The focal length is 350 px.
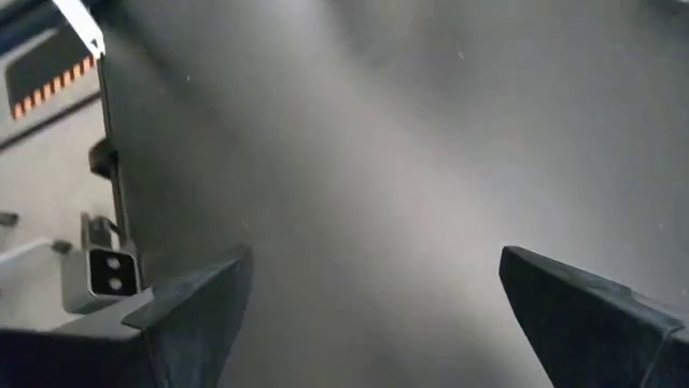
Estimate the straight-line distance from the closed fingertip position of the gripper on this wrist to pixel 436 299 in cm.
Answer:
14.4

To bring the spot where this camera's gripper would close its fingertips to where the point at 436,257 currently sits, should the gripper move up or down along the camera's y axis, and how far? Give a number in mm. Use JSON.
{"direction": "down", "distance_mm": 24}

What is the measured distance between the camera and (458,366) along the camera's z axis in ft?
0.709

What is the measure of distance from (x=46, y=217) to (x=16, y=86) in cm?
101.3

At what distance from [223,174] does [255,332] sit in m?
0.143

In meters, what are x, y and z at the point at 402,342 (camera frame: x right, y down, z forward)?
(0.037, 0.096, 0.230)

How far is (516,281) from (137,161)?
0.368m

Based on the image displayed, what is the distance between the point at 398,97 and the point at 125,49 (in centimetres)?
35.7

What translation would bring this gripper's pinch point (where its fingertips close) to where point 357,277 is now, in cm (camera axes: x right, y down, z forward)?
(-0.2, 4.0, 14.3)

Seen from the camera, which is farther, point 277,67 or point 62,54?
point 62,54

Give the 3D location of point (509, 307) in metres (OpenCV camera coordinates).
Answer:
(0.104, 0.071, 0.221)

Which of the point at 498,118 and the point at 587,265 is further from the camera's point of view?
the point at 498,118

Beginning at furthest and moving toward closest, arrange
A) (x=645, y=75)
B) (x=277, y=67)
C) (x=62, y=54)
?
(x=62, y=54), (x=277, y=67), (x=645, y=75)

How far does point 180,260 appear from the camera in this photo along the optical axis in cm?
29.5

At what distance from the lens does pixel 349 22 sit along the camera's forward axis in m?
0.351

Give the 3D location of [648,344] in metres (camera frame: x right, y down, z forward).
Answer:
(0.053, 0.026, 0.060)

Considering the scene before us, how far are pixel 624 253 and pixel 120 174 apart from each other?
43.1 centimetres

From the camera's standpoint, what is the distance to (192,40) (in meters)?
0.402

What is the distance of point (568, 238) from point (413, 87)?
0.550 ft

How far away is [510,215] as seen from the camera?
242 millimetres

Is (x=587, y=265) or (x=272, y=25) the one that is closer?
(x=587, y=265)

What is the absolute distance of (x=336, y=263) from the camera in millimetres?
261

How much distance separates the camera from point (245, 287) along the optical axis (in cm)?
9.9

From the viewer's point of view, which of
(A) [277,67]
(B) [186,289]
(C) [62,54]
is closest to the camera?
(B) [186,289]

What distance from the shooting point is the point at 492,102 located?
278mm

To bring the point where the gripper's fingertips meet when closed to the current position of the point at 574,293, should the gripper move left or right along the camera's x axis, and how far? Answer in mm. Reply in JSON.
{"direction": "right", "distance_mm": 40}

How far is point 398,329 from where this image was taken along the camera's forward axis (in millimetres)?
233
